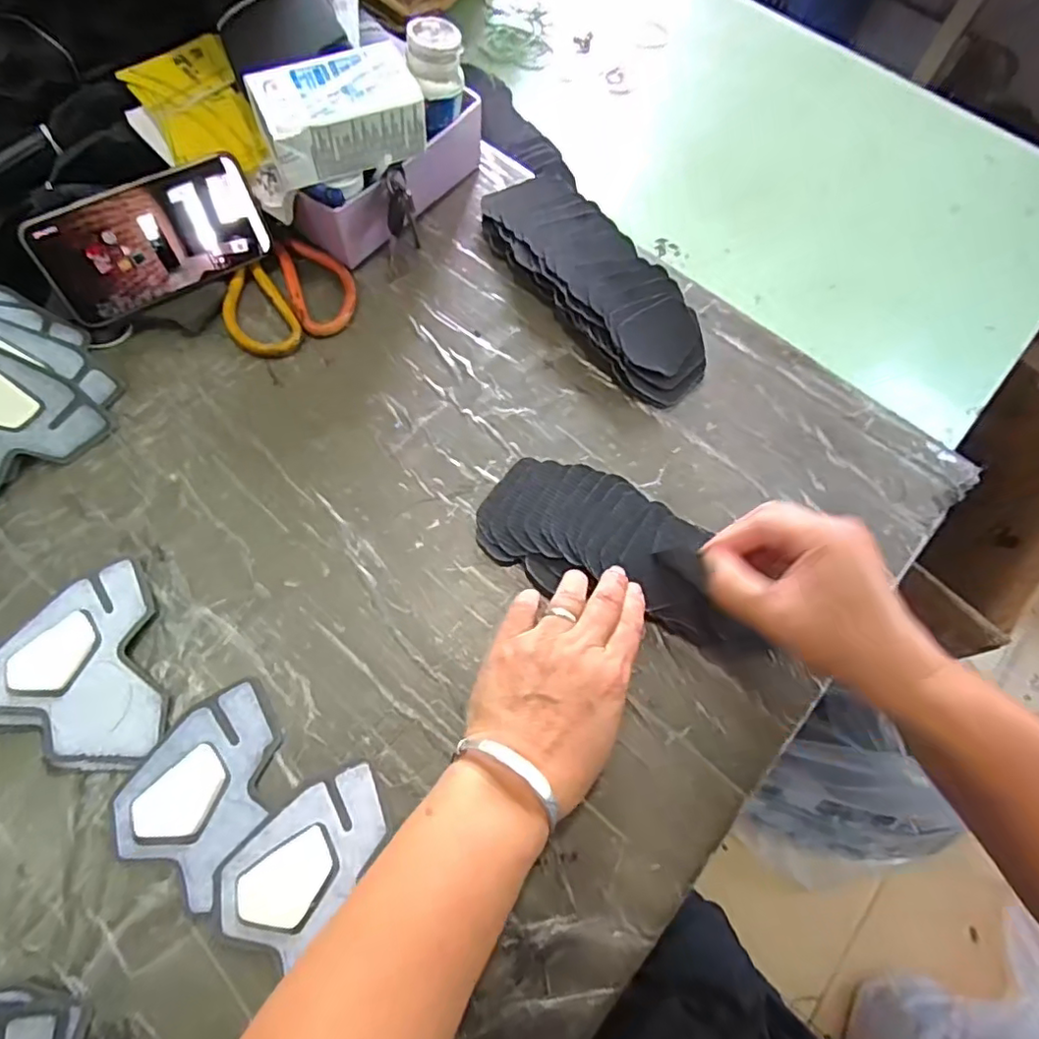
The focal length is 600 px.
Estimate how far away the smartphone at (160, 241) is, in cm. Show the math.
Edge pixels: (48, 283), (250, 193)
True size across the line of sight: about 16.5 cm
Size in the image = sqrt((250 - 48)^2 + (283 - 193)^2) = 221 px
Depth = focal length * true size / size in the image = 600 * 16.5 / 221 = 44.8 cm
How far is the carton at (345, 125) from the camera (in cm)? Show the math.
Edge pixels: (263, 134), (423, 95)
True size across the line of sight: about 11.8 cm
Size in the image = sqrt((423 - 263)^2 + (134 - 95)^2) = 165 px
Depth = focal length * true size / size in the image = 600 * 11.8 / 165 = 42.9 cm
